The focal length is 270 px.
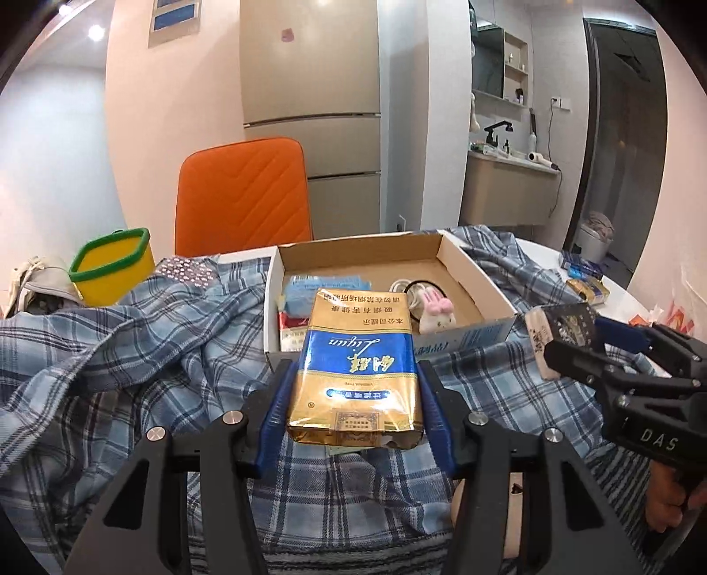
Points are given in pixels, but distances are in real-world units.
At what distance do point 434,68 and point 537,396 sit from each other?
127.5cm

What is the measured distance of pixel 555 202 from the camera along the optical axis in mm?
1404

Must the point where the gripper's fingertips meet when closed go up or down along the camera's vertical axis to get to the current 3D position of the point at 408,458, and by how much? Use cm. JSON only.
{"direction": "down", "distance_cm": 8.3}

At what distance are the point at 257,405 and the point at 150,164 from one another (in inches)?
66.30

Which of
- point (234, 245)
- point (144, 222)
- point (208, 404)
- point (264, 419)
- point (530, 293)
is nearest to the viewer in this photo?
point (264, 419)

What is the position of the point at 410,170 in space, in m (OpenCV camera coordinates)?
(0.297, -0.635, 1.260)

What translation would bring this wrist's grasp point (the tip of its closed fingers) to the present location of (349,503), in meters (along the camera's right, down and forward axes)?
(-0.002, 0.102, 0.009)

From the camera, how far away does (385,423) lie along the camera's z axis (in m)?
0.094

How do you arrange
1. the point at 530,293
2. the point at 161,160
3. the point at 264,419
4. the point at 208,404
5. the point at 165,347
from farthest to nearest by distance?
the point at 161,160, the point at 530,293, the point at 165,347, the point at 208,404, the point at 264,419

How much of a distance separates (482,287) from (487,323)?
0.076 meters

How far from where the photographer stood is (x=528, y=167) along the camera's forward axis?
120.6 centimetres

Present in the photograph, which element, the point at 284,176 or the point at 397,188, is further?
the point at 397,188

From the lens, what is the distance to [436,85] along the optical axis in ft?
2.928

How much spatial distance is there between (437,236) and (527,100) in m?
2.066

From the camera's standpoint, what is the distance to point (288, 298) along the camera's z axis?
244 mm

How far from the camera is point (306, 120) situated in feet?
2.709

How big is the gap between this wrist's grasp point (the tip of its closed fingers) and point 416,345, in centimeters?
10.8

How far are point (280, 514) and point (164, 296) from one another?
0.269 metres

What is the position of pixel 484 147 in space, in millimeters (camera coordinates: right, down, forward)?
(662, -740, 1104)

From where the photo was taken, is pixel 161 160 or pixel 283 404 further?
pixel 161 160

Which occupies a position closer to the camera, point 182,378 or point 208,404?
point 208,404

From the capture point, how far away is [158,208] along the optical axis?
1.252 metres

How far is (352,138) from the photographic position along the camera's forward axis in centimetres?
90.9

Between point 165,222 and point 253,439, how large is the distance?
5.673 feet

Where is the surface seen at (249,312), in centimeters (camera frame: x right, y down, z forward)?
(-12.1, 2.0, 30.4)

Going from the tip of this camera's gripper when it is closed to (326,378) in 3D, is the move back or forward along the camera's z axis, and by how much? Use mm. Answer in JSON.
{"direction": "back", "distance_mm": 21}

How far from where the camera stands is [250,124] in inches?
30.80
